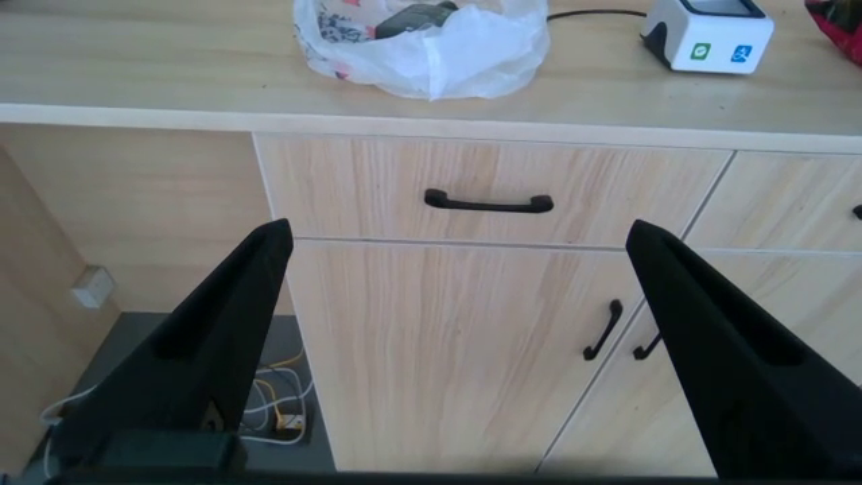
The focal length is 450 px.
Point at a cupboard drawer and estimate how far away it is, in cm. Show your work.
Position in the image: (348, 182)
Opposite edges: (268, 185), (702, 198)
Apparent size = sqrt((702 - 268)^2 + (198 - 185)^2) = 434 px
Actual size: about 44.3 cm
Depth = focal length * actual size / apparent size = 450 * 44.3 / 434 = 45.9 cm
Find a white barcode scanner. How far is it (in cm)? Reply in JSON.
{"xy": [707, 35], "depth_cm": 47.9}
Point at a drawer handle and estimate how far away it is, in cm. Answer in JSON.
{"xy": [540, 206], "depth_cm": 45.5}
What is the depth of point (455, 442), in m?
0.876
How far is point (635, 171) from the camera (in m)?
0.439
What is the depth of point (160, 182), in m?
1.013
